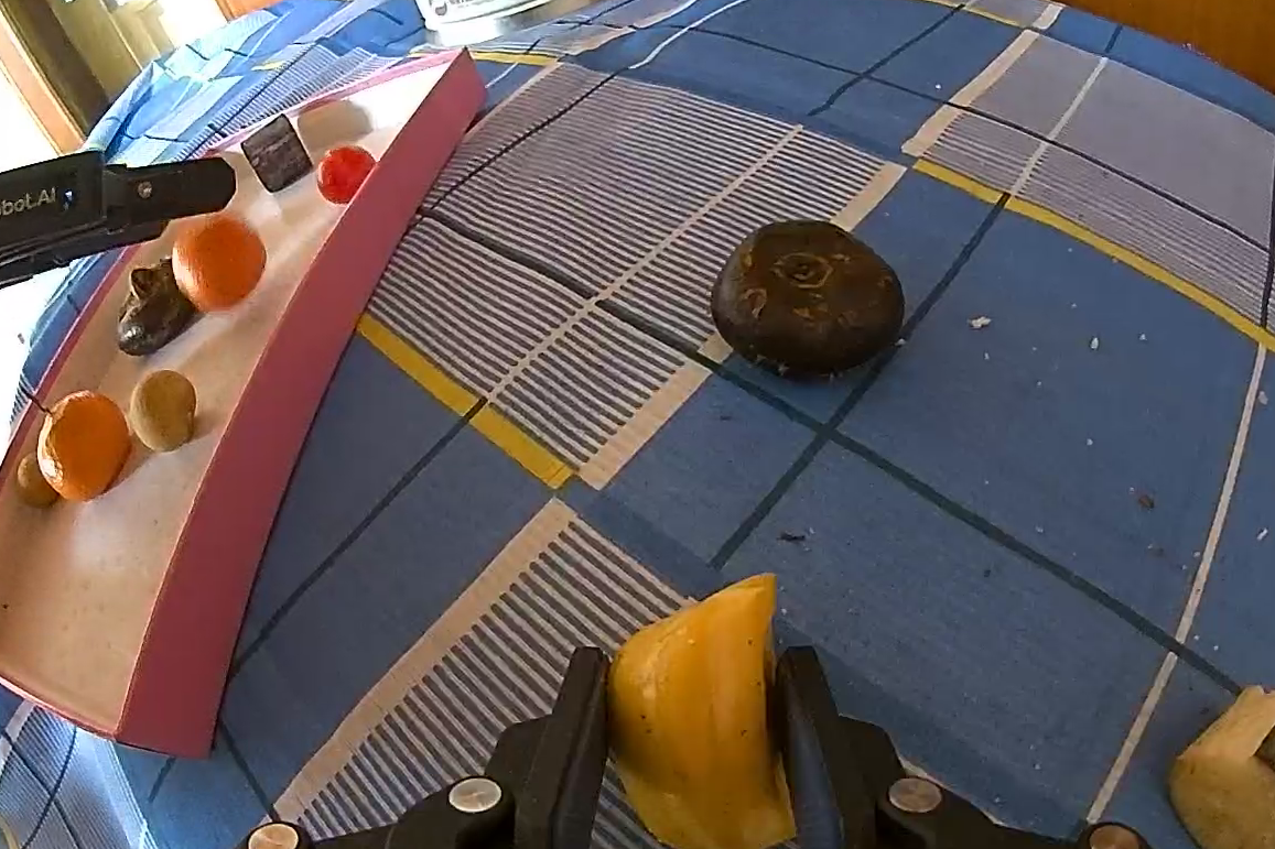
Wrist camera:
Guess how far the dark round fruit @ (808, 296) is from the lens. -> Its depth is about 14.9 cm.
Please report the distance between the lens and the pink-rimmed tray @ (300, 377). -> It's about 17.2 cm away.
Identify the one closer to the camera: the yellow fruit wedge @ (703, 720) or the counter @ (1037, 488). -> Going with the yellow fruit wedge.
Please check if the dark round fruit @ (808, 296)'s width goes beyond 10 cm. True or false? -> False
From the pink-rimmed tray @ (300, 377), how far is the counter @ (1037, 488)? -> About 19.7 cm, straight-line.
